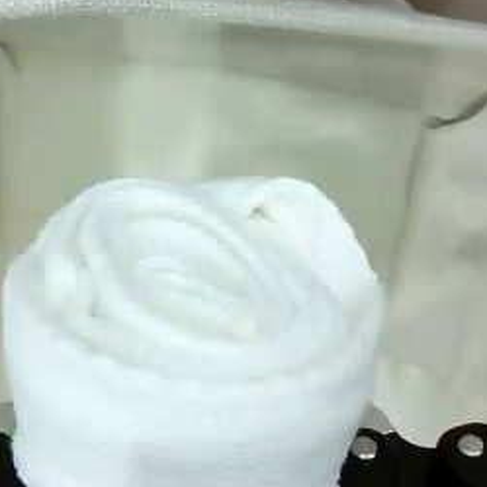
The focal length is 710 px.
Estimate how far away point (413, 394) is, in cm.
31.4
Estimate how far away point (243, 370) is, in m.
0.087
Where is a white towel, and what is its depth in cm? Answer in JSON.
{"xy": [192, 327], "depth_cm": 9.2}
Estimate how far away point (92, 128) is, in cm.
27.1
